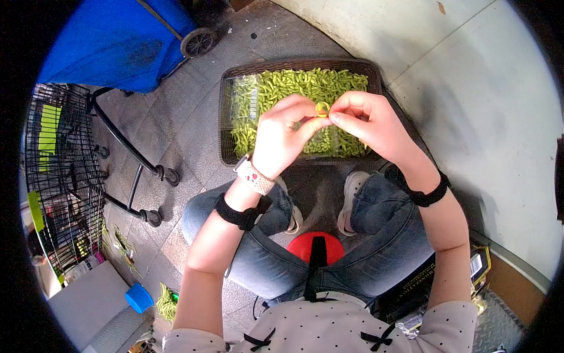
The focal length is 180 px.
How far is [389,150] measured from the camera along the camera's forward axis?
0.187 m

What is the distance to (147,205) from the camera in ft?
2.816

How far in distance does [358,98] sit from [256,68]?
1.943ft

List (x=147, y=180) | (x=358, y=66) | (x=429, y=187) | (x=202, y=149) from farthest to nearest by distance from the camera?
(x=147, y=180)
(x=202, y=149)
(x=358, y=66)
(x=429, y=187)

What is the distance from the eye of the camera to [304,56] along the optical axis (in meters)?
0.664

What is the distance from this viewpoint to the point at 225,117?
645 mm

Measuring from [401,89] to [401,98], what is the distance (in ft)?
0.172

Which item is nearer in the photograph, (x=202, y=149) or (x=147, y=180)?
(x=202, y=149)

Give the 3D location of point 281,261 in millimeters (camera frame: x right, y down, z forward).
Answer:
(-33, 189, 395)

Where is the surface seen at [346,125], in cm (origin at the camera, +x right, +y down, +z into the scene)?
(5.7, -6.1, 18.8)

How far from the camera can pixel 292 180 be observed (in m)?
0.710

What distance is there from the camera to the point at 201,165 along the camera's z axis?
2.511 ft

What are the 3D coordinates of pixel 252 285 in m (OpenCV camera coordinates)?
(-0.099, 0.244, 0.360)

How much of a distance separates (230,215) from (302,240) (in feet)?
1.925

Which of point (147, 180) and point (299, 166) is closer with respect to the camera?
point (299, 166)

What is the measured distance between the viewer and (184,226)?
0.281 m

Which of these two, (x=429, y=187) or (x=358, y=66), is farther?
(x=358, y=66)

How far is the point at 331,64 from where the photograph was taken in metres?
0.614

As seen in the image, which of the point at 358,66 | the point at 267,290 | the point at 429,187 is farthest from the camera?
the point at 358,66

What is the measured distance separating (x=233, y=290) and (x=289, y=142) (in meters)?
0.998

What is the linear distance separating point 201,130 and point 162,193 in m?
0.442

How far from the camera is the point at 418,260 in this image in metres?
0.307

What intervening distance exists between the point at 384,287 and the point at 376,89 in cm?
71.7
